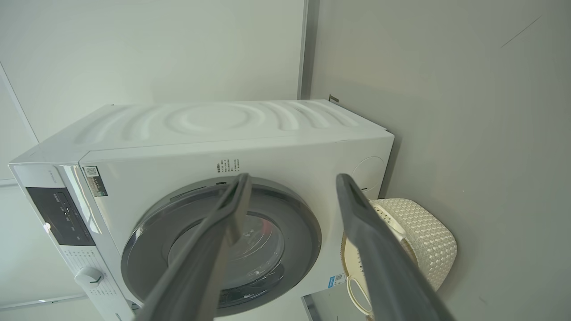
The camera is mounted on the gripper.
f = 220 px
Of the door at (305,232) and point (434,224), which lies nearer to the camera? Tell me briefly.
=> Point (434,224) is nearer the lens.
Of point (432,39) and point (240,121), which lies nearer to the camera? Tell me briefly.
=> Point (432,39) is nearer the lens.
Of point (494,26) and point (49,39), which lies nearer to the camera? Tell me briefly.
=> Point (494,26) is nearer the lens.
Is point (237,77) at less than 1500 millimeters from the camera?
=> yes
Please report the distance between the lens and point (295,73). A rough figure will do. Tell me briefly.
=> It's about 943 millimeters away.
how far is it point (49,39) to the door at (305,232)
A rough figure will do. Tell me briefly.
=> The distance is about 999 millimeters.
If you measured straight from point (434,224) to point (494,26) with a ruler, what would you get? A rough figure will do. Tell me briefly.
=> Straight line: 352 millimeters.
